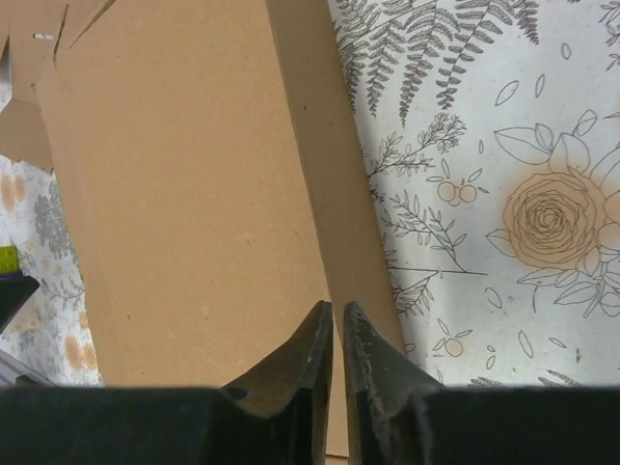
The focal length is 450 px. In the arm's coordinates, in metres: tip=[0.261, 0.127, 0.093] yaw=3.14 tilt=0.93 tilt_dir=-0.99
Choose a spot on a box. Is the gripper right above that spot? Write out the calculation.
Box: at (190, 92)
Spot straight below the gripper: (447, 270)
Error right in the image ≈ -0.111 m
Error up in the image ≈ 0.088 m
Image right, in the arm's axes = (cos(yaw), sin(yaw)) = (cos(3.14), sin(3.14)) = (-1.000, 0.002)
Image up, in the arm's axes = (-sin(yaw), cos(yaw)) = (-0.002, -1.000)
Move = error right · image right + error up · image up = -0.111 · (-1.000, 0.002) + 0.088 · (-0.002, -1.000) = (0.111, -0.088) m
New position = tip + move = (0.261, 0.127) + (0.111, -0.088) = (0.372, 0.039) m
Length of the move = √(0.111² + (-0.088)²) = 0.142 m
Lined up (within 0.02 m)? 0.142 ≥ 0.02, so no
